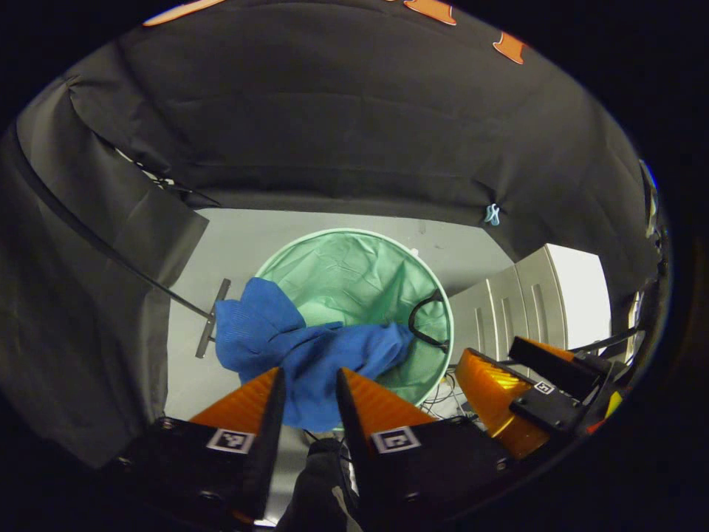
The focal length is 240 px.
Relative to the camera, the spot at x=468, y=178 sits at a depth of 92.5cm.
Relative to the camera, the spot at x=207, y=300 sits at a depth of 71.1cm.
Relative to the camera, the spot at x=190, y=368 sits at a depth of 55.7cm.
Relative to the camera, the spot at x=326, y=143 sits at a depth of 70.4cm.
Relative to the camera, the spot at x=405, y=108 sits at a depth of 59.8cm.
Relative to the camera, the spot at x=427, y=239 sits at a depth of 113.9cm.
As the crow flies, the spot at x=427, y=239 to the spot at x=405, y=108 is 71.1cm.
